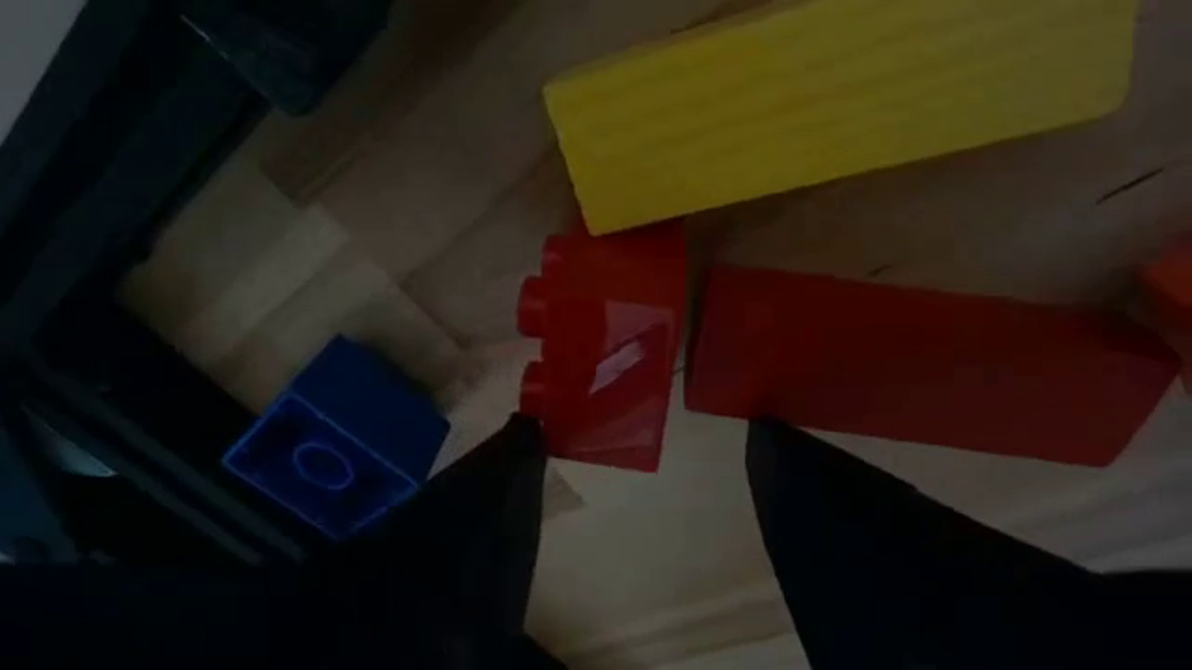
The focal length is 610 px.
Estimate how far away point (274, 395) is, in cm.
14.3
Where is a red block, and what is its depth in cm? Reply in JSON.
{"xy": [995, 375], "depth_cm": 9.9}
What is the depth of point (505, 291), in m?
0.12
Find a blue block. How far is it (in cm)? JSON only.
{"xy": [338, 453], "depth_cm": 12.0}
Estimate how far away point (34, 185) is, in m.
0.10
